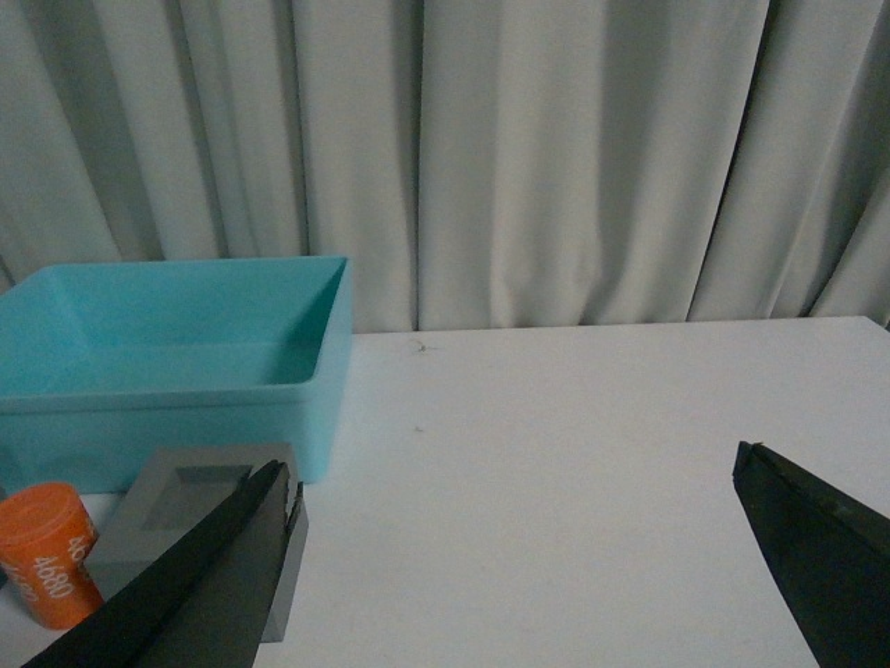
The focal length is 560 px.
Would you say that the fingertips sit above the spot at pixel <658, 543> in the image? yes
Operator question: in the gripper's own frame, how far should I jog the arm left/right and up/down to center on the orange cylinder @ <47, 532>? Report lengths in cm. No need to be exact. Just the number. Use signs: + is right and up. (-23, -18)
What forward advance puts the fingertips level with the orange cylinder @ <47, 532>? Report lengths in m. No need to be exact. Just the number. 0.14
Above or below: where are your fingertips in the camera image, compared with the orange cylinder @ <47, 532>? above
